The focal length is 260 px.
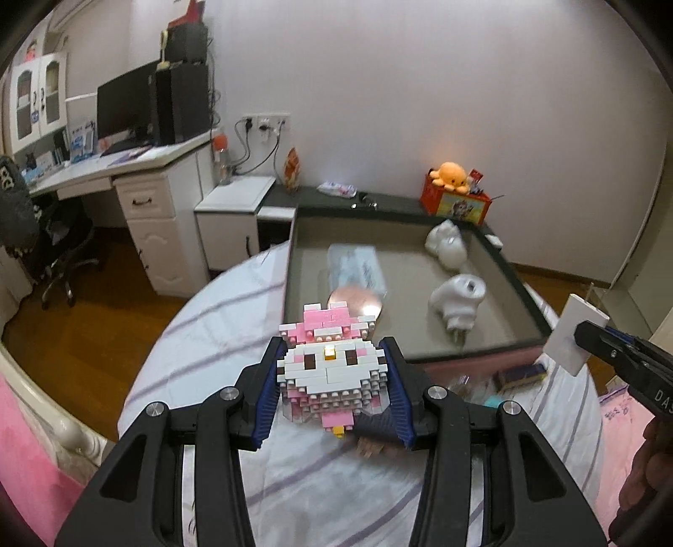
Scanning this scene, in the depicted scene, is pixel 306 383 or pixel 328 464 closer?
pixel 306 383

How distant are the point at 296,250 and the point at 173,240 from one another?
2.892 ft

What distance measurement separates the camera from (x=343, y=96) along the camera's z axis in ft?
3.331

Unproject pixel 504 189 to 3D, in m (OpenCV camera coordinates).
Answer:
(1.049, -0.524, 1.241)

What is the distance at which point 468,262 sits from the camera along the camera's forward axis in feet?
1.199

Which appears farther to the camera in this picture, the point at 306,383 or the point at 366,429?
the point at 366,429

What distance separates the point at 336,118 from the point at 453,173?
616 mm

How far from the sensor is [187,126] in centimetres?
87.0

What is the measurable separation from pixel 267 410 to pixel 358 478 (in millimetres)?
133

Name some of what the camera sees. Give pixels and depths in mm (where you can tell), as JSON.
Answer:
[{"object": "desk", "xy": [139, 185], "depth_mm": 761}, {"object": "pink box", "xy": [475, 358], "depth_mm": 186}, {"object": "white plug adapter", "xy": [456, 301], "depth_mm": 246}, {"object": "charger", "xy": [565, 338]}]

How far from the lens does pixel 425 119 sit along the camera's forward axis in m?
1.054

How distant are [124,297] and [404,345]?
1.508 m

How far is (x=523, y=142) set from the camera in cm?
102.4

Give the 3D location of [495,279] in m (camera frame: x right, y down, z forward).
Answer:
(0.228, 0.004, 0.306)

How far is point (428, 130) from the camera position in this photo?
3.575 feet

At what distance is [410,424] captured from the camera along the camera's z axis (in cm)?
6.8

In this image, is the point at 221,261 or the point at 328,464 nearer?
the point at 328,464

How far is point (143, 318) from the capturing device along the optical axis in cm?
104.2
